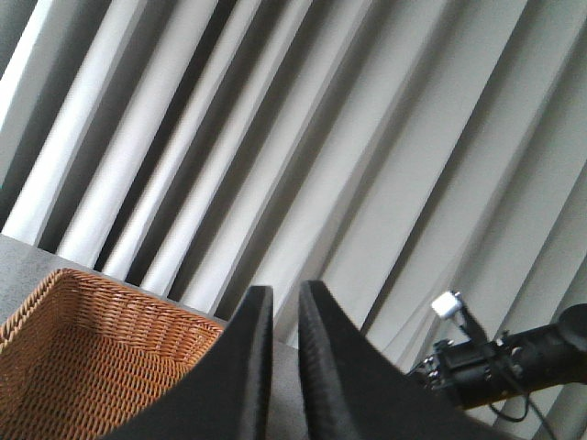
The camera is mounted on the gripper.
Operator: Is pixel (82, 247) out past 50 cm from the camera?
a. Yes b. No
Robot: a. Yes
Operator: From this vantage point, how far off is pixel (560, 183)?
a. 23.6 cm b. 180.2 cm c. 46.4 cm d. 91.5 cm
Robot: d. 91.5 cm
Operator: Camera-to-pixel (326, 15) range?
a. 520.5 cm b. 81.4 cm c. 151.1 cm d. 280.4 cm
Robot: b. 81.4 cm
